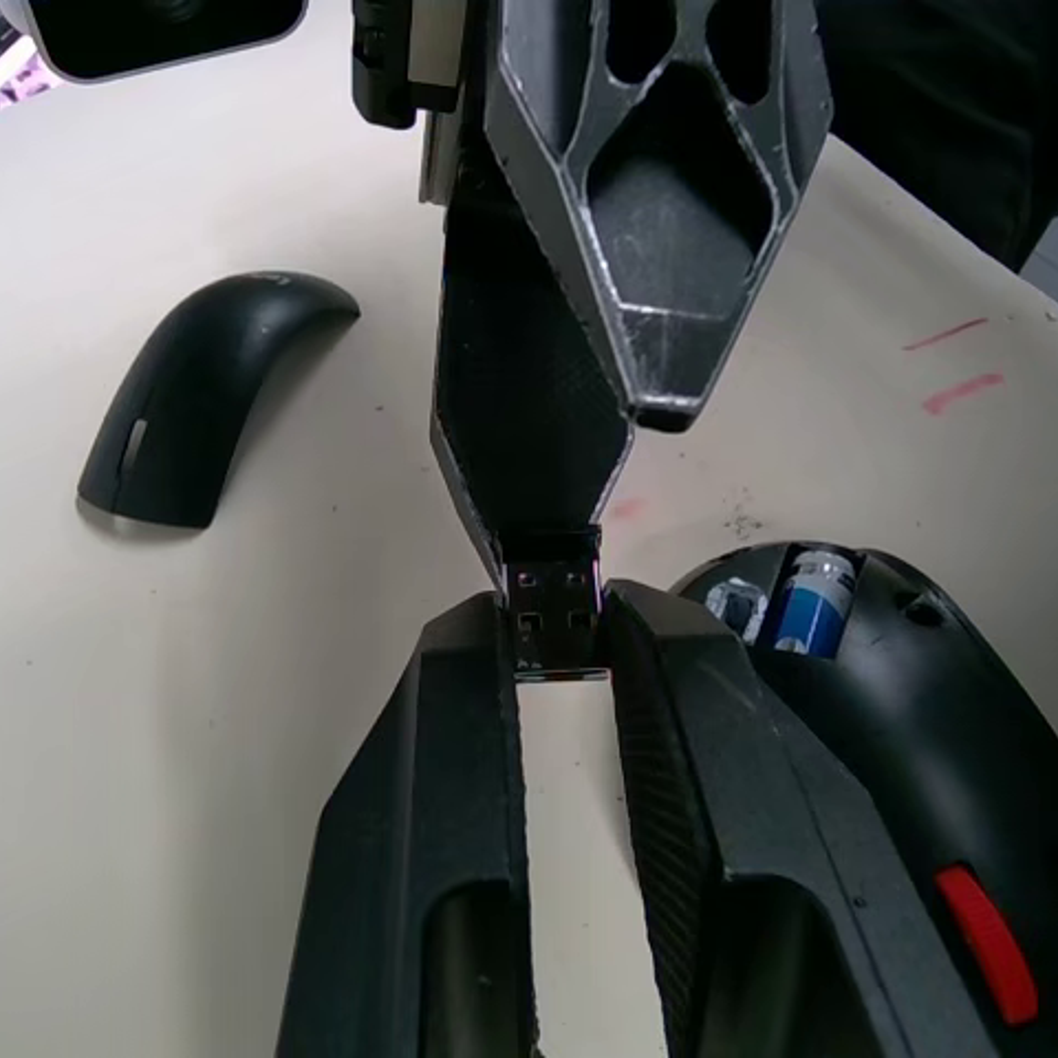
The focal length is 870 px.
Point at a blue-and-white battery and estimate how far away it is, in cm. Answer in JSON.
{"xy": [818, 589], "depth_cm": 16.7}
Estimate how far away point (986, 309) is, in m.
0.23
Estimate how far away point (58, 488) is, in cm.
30.5
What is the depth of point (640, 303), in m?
0.06
